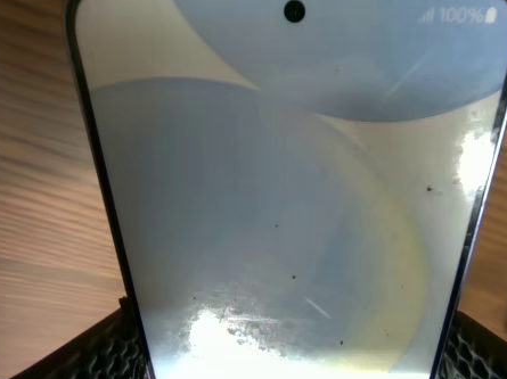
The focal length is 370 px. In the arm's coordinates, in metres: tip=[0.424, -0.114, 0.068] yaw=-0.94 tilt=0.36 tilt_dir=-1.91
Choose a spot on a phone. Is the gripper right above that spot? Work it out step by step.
Phone: pixel (295, 110)
Going straight down, the gripper lands at: (294, 327)
Offset right in the picture ~ 0.002 m
Offset up in the picture ~ 0.057 m
Picture right, in the arm's axes = (cos(yaw), sin(yaw)) = (cos(-0.94), sin(-0.94)) = (0.590, -0.808)
Picture up, in the arm's axes = (-sin(yaw), cos(yaw)) = (0.808, 0.590)
Move = offset right * picture right + offset up * picture up = 0.002 * (0.590, -0.808) + 0.057 * (0.808, 0.590) = (0.047, 0.032) m
Target = tip + move = (0.424, -0.114) + (0.047, 0.032) = (0.471, -0.082) m
Length of the move = sqrt(0.047**2 + 0.032**2) = 0.057 m
Lined up (within 0.02 m)? 0.057 >= 0.02, so no
